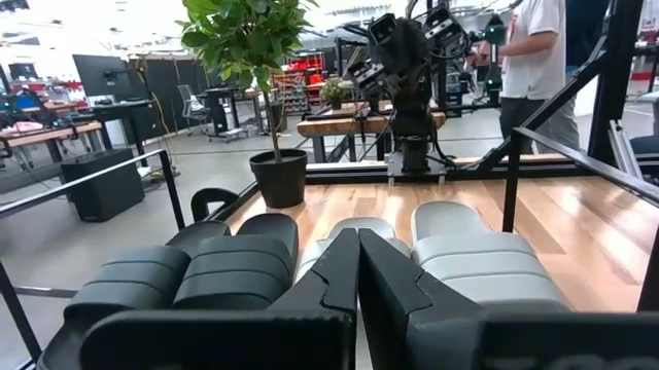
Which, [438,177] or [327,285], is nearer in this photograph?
[327,285]

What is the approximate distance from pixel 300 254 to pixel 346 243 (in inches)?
13.85

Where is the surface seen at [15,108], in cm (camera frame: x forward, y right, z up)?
(337.4, -322.9, 81.2)

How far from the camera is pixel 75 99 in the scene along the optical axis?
4.151m

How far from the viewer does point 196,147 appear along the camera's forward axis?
203.29 inches

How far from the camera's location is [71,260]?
2517 millimetres

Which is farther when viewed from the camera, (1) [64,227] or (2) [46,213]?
(2) [46,213]

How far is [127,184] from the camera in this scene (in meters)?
3.420

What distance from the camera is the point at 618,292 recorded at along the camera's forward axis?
0.358 m

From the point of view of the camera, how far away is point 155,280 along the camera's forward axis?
0.286 metres

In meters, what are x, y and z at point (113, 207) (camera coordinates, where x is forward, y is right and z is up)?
(3.254, -2.148, -0.191)

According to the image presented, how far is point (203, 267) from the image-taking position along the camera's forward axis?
0.952 feet

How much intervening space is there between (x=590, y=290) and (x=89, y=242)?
3417 millimetres

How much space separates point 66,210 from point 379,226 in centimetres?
443.6

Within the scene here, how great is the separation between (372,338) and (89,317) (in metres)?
0.292

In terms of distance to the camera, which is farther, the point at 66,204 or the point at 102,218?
the point at 66,204

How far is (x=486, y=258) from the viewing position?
24.8cm
